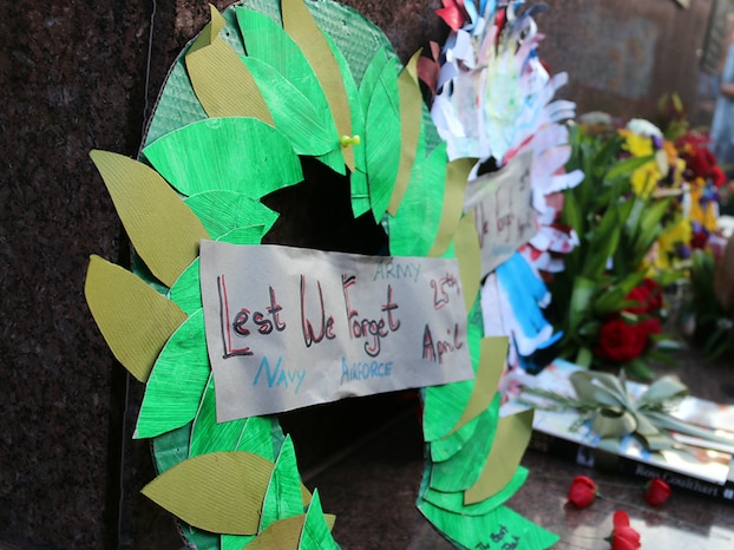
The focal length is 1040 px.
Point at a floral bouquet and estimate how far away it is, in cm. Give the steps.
Position in the image: (615, 246)
Edge pixels: (603, 366), (631, 120)
Apparent span = sqrt((631 - 603)**2 + (366 - 120)**2) = 248 px
Physical span ~ 39.4 cm
Distance from the camera = focal length * physical span / apparent span = 1040 * 39.4 / 248 = 165.2 cm
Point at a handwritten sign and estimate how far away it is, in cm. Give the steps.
Position in the image: (326, 326)
Edge pixels: (205, 326), (465, 323)
Apparent span = sqrt((465 - 205)**2 + (326 - 323)**2) = 260 px
Physical span ~ 25.1 cm
Distance from the camera = focal length * physical span / apparent span = 1040 * 25.1 / 260 = 100.4 cm
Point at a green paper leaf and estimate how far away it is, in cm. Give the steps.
Position in the image: (382, 138)
Edge pixels: (378, 220), (390, 59)
Apparent span = sqrt((390 - 378)**2 + (220 - 59)**2) = 161 px
Physical span ~ 16.6 cm
Distance from the camera = focal length * physical span / apparent span = 1040 * 16.6 / 161 = 107.2 cm
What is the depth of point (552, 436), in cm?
132.3
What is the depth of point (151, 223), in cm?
90.1
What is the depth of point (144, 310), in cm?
89.5
